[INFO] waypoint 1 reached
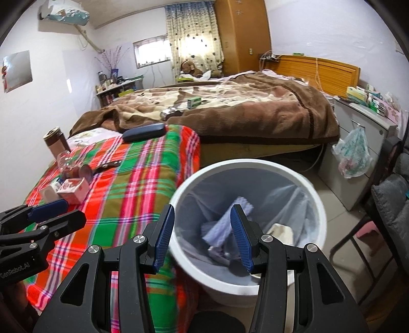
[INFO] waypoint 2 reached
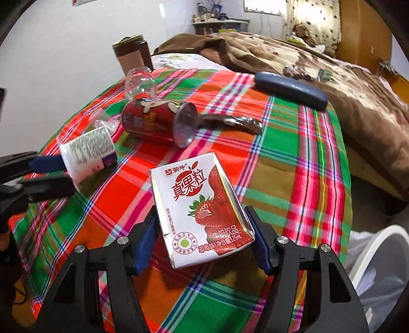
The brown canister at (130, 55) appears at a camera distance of 28.4 centimeters.
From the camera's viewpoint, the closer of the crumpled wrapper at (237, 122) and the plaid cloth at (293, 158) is the plaid cloth.
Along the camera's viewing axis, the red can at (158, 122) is 14.6 centimeters out.
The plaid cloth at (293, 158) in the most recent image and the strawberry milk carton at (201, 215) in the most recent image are 11.9 centimeters apart.
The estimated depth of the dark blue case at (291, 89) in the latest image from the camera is 21.2 centimeters.
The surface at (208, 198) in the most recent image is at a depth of 9.7 centimeters.
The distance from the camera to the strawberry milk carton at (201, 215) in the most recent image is 9.1 centimeters.
